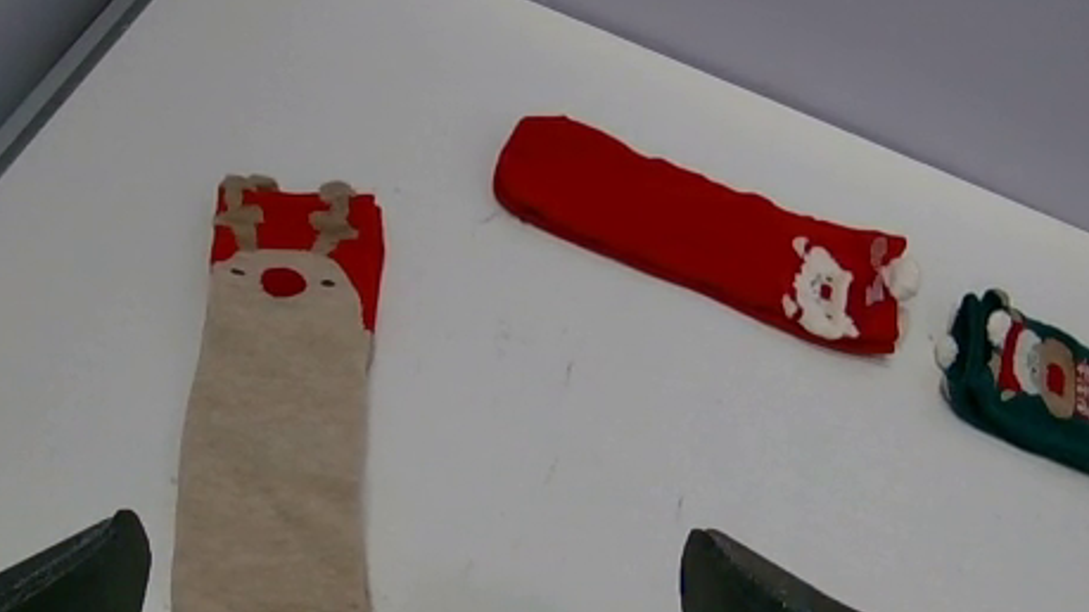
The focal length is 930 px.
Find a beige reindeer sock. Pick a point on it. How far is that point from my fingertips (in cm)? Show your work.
Where the fingertips would meet: pixel (412, 546), depth ≈ 14.9 cm
Beige reindeer sock: pixel (271, 570), depth ≈ 38.0 cm
Ahead = object depth - fingertip depth = 38.0 - 14.9 = 23.1 cm
Right of the fingertips ≈ -6.7 cm
Down from the fingertips ≈ 3.8 cm
Total distance = √(ahead² + right² + down²) = √(23.1² + (-6.7)² + 3.8²) = 24.4 cm
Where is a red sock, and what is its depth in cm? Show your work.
Location: (824, 281)
Edges: (498, 161), (898, 304)
Size in pixels = √((898 - 498)² + (304 - 161)²) = 425 px
Real size ≈ 23.5 cm
Distance from the camera = focal length × real size / size in pixels = 930 × 23.5 / 425 = 51.4 cm
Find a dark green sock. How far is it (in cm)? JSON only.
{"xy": [1026, 383], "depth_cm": 51.1}
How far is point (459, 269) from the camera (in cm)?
48.7
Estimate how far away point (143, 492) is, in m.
0.398
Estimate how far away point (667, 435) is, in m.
0.464
